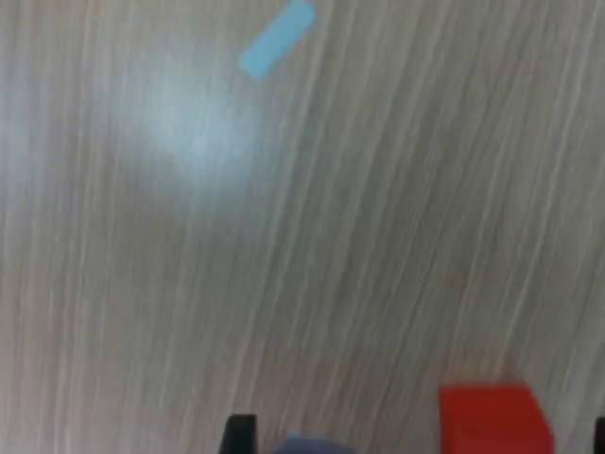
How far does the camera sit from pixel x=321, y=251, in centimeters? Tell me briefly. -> Seen from the camera, pixel x=321, y=251 lies at a depth of 16.4 cm.
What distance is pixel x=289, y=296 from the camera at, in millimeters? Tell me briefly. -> The camera sees pixel x=289, y=296 at a depth of 169 mm.
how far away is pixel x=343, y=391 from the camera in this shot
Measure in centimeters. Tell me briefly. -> Looking through the camera, pixel x=343, y=391 is about 17.6 cm away.
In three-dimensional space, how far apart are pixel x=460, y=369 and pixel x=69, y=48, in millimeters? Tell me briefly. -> Between pixel x=460, y=369 and pixel x=69, y=48, the distance is 141 mm.
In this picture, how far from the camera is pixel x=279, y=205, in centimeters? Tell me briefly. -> The range from the camera to pixel x=279, y=205 is 16.2 cm.
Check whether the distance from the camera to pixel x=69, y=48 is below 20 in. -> Yes.
